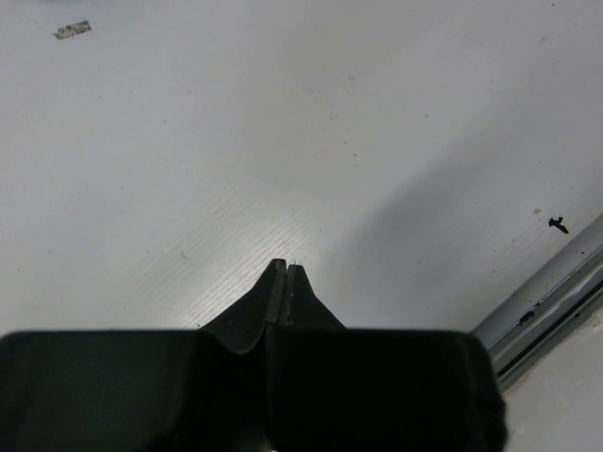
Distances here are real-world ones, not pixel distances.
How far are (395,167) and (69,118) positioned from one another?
26.0 centimetres

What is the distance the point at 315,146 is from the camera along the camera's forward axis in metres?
0.277

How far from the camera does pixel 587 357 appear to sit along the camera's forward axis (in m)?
0.249

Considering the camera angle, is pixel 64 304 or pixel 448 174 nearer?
pixel 448 174

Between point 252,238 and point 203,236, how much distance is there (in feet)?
0.124

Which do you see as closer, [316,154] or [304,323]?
[304,323]

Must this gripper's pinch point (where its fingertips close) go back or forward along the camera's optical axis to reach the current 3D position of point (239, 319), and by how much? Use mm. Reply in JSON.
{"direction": "back", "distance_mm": 61}

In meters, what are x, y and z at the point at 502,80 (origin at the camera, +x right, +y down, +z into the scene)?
(0.146, -0.109, 0.267)

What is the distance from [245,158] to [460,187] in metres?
0.160

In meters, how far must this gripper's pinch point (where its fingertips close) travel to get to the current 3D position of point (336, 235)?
0.128

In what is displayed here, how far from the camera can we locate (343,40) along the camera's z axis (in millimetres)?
278

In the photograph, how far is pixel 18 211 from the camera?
0.295 m

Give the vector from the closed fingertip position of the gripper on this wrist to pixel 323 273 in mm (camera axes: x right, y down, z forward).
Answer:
(22, 16, 123)

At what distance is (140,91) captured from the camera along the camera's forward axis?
0.290m

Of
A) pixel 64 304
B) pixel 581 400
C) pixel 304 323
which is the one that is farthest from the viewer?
pixel 64 304

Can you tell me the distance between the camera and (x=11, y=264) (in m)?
0.294

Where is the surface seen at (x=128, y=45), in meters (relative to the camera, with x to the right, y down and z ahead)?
(-0.138, -0.147, 0.293)

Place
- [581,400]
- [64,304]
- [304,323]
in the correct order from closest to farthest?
[304,323] < [581,400] < [64,304]

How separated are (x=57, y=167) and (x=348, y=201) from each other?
0.233 meters

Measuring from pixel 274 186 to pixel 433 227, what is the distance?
0.394ft

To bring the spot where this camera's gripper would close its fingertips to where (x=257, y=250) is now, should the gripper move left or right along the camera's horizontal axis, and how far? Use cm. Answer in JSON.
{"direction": "left", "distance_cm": 2.7}

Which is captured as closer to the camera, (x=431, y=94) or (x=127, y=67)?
(x=431, y=94)

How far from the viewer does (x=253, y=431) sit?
7.1cm

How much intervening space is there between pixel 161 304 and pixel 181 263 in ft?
0.116

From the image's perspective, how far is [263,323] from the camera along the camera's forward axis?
8.6cm

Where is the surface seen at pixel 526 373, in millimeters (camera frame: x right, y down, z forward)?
(156, 100, 254)

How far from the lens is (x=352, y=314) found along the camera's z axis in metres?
0.270
